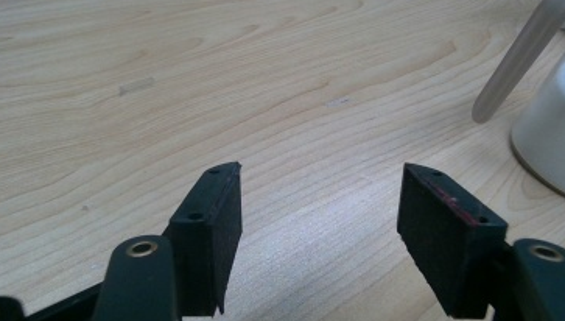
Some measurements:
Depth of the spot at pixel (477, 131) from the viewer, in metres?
0.203
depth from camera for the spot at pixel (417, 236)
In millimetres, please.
88
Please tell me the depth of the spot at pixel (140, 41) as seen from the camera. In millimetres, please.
248
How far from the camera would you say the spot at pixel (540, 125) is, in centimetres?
17.3
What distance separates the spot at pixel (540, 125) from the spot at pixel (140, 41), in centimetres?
25.9
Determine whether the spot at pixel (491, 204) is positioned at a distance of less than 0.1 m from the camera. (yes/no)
no
